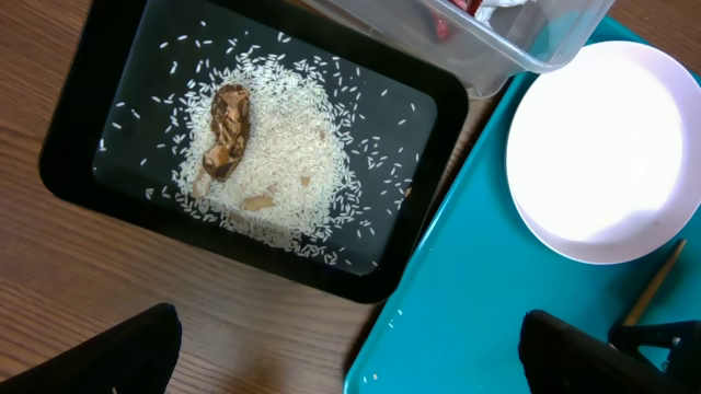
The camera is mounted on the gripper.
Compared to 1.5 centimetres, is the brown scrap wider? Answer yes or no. Yes
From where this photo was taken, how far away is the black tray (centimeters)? 26.0
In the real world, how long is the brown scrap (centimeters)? 7.3
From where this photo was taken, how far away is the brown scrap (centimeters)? 26.4
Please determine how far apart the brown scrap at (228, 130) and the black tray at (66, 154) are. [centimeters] 12.0
